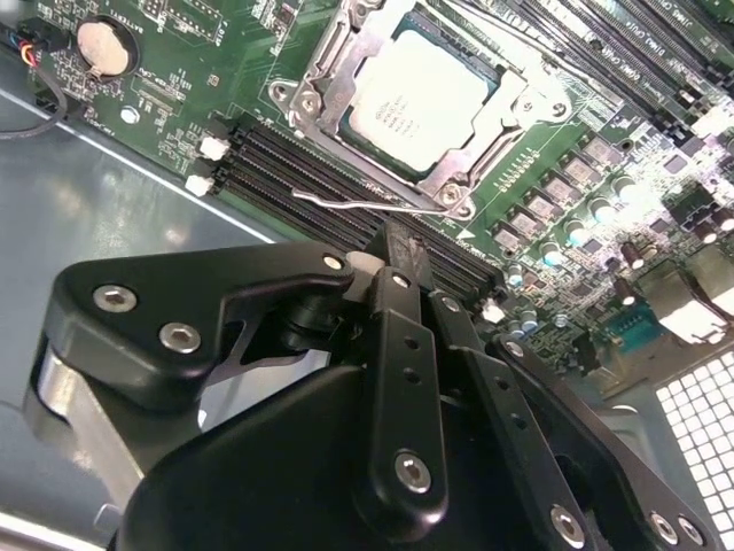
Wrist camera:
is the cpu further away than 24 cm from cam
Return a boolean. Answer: false
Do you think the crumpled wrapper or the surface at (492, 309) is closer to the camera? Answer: crumpled wrapper not found
